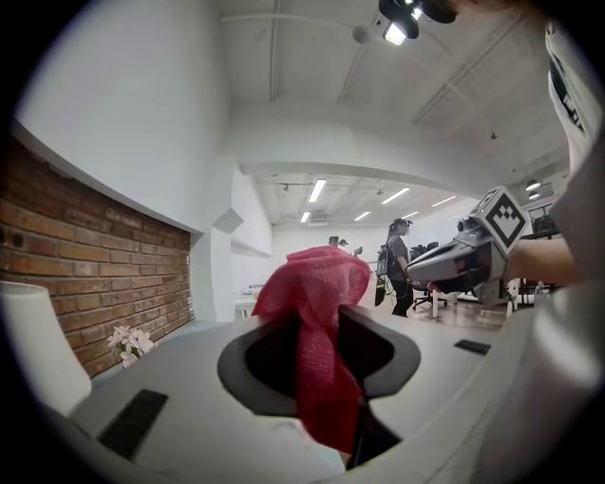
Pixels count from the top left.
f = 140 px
- cloth pixel: (319, 330)
